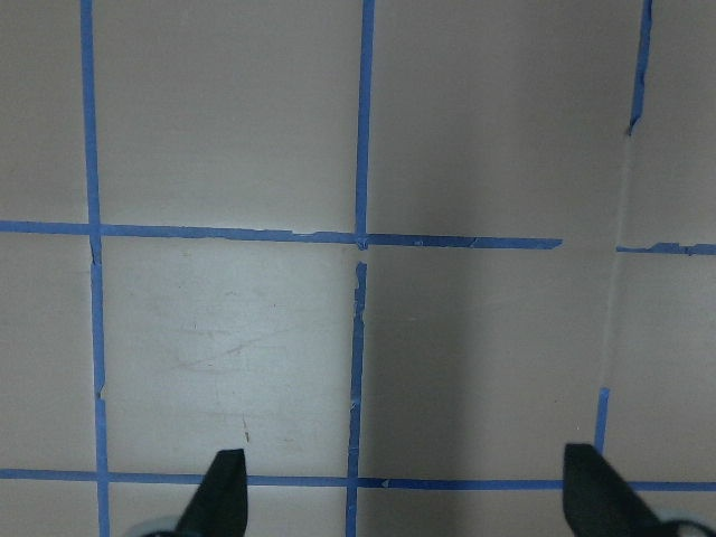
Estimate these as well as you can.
The z-distance from the camera to pixel (13, 507) is 50.3 cm.
The picture puts pixel (201, 77) at a depth of 44.9 cm.
From the viewpoint of this photo, pixel (260, 480) is 50.6 cm away.
Pixel (251, 454) has a depth from the camera of 50.2 cm.
The depth of pixel (31, 288) is 47.2 cm.
Relative to the camera, pixel (623, 391) sits at a depth of 50.4 cm.
